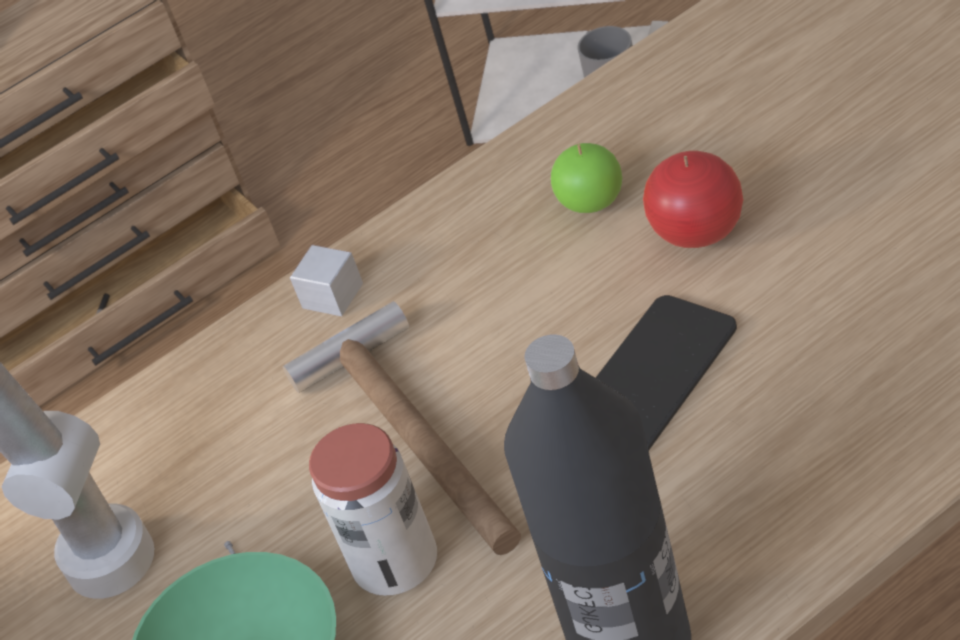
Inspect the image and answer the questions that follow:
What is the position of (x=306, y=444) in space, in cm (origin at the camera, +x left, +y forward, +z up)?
(14.3, 148.4, -10.3)

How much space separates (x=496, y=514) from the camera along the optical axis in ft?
4.460

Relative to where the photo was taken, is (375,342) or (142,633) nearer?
(142,633)

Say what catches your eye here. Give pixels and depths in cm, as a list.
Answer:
- jar [372,508]: 127.9 cm
- block [326,280]: 155.3 cm

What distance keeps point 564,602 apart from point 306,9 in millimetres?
2119

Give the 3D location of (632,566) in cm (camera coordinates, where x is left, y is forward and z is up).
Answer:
(-9.8, 115.7, -15.9)

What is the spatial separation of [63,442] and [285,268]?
1379 millimetres

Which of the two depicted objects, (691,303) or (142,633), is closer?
(142,633)

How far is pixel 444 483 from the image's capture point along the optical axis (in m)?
1.397

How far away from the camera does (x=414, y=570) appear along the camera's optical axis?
1.342 meters

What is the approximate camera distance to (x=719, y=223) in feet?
4.908

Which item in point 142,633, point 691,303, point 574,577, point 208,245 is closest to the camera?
point 574,577

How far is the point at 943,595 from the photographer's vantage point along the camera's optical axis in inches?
81.69

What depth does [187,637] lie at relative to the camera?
1.354 m

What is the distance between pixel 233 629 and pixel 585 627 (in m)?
0.303

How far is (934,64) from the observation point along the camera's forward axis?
1635 millimetres

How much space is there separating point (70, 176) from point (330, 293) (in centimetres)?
102.7

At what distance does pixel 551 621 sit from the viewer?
1312 mm
